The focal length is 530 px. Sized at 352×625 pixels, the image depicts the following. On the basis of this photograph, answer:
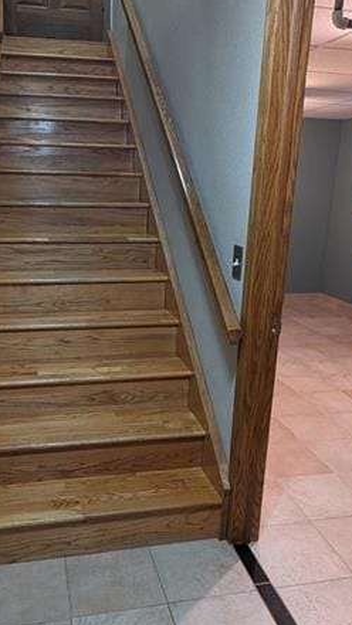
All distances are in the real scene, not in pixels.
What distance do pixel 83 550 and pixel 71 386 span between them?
25.6 inches

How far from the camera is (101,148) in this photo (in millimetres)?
3249

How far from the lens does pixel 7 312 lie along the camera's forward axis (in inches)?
96.6

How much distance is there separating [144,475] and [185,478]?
0.55 feet

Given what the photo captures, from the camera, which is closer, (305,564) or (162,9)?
(305,564)

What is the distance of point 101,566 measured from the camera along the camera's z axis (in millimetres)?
1851

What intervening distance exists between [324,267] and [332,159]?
48.8 inches

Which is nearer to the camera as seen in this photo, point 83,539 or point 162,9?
point 83,539

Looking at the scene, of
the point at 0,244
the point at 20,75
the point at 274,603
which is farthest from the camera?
the point at 20,75

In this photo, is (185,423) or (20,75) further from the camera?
(20,75)

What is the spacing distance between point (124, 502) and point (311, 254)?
5.13 metres

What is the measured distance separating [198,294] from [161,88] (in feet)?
3.92

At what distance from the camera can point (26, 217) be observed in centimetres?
285

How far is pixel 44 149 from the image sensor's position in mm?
3146

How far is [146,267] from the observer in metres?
2.86

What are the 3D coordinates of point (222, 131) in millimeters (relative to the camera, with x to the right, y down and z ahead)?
(169, -680, 2050)

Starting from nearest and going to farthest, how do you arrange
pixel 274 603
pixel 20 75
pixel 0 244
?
pixel 274 603
pixel 0 244
pixel 20 75

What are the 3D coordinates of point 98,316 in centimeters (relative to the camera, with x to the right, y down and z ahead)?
(-37, 2, 252)

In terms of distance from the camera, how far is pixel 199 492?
6.73ft

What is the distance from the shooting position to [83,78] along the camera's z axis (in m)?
3.70

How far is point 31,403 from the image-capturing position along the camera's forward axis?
2165 mm

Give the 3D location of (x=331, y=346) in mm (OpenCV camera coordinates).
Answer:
(1320, 300, 4657)

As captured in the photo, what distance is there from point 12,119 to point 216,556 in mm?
2697
